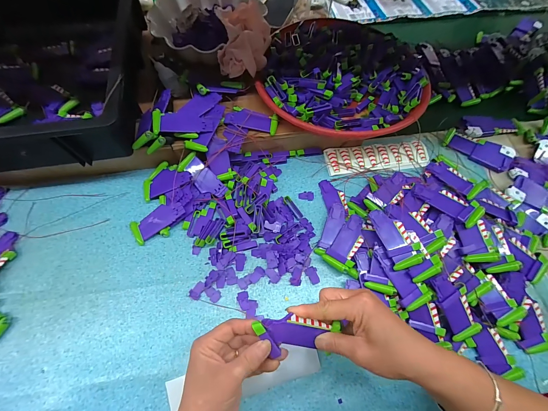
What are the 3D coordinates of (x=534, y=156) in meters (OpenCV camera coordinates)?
(0.511, -0.095, 0.490)

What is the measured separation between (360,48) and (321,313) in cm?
47.8

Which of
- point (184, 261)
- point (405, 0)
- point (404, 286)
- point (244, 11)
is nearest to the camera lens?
point (404, 286)

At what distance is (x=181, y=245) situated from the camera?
1.318ft

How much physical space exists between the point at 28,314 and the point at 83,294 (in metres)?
0.075

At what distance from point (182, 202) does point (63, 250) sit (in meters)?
0.199

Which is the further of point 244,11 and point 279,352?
point 244,11

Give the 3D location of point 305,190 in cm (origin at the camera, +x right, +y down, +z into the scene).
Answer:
(5.6, -2.7, 45.1)

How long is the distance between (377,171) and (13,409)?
2.043ft

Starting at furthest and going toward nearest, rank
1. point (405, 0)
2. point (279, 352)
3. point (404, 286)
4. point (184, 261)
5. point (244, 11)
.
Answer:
1. point (405, 0)
2. point (244, 11)
3. point (184, 261)
4. point (404, 286)
5. point (279, 352)

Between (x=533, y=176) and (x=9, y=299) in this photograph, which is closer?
(x=9, y=299)

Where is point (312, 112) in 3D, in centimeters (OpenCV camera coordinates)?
(6.2, -15.2, 40.6)

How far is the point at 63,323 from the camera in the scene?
1.153 ft

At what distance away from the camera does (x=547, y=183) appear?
1.492 ft

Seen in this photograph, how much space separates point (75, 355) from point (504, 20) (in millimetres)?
1234

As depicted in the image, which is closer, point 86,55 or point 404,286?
point 404,286

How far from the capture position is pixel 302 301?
0.371 m

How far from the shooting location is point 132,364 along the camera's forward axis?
33.2 cm

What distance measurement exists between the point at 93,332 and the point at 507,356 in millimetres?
568

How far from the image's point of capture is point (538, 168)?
18.26 inches

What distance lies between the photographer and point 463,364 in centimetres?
23.9

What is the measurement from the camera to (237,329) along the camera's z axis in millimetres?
279

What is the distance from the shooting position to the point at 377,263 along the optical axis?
1.194ft
